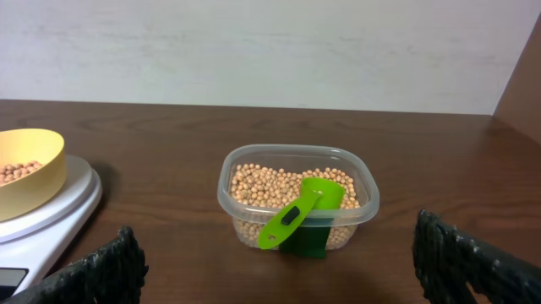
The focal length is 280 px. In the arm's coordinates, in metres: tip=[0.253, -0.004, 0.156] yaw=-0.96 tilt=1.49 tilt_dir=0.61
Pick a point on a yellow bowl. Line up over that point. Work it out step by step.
Yellow bowl: pixel (29, 144)
Spot straight below the gripper: below the picture
Offset right in the picture ≈ -0.280 m
Offset up in the picture ≈ 0.214 m
Picture right, in the arm's axes = (cos(yaw), sin(yaw)) = (cos(-0.96), sin(-0.96)) = (0.574, -0.819)
Picture up, in the arm's axes = (-sin(yaw), cos(yaw)) = (0.819, 0.574)
Move = offset right · picture right + offset up · picture up = -0.280 · (0.574, -0.819) + 0.214 · (0.819, 0.574) = (0.015, 0.352) m
Goal = tip + move = (0.253, -0.004) + (0.015, 0.352) = (0.268, 0.348) m
Length of the move = √(0.015² + 0.352²) = 0.352 m
Lined up to begin with (within 0.02 m)? 0.352 ≥ 0.02, so no
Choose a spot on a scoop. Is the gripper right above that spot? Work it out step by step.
Scoop: pixel (316, 198)
Spot straight below the gripper: below the picture
Offset right in the picture ≈ 0.049 m
Offset up in the picture ≈ 0.134 m
Picture right, in the arm's axes = (cos(yaw), sin(yaw)) = (cos(-0.96), sin(-0.96)) = (0.574, -0.819)
Picture up, in the arm's axes = (-sin(yaw), cos(yaw)) = (0.819, 0.574)
Move = offset right · picture right + offset up · picture up = 0.049 · (0.574, -0.819) + 0.134 · (0.819, 0.574) = (0.138, 0.037) m
Goal = tip + move = (0.253, -0.004) + (0.138, 0.037) = (0.391, 0.033) m
Length of the move = √(0.138² + 0.037²) = 0.143 m
Lined up (within 0.02 m)? 0.143 ≥ 0.02, so no
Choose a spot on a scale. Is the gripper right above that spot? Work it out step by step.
Scale: pixel (38, 233)
Spot straight below the gripper: below the picture
Offset right in the picture ≈ -0.221 m
Offset up in the picture ≈ 0.127 m
Picture right, in the arm's axes = (cos(yaw), sin(yaw)) = (cos(-0.96), sin(-0.96)) = (0.574, -0.819)
Picture up, in the arm's axes = (-sin(yaw), cos(yaw)) = (0.819, 0.574)
Move = offset right · picture right + offset up · picture up = -0.221 · (0.574, -0.819) + 0.127 · (0.819, 0.574) = (-0.023, 0.254) m
Goal = tip + move = (0.253, -0.004) + (-0.023, 0.254) = (0.230, 0.250) m
Length of the move = √((-0.023)² + 0.254²) = 0.255 m
Lined up (within 0.02 m)? 0.255 ≥ 0.02, so no
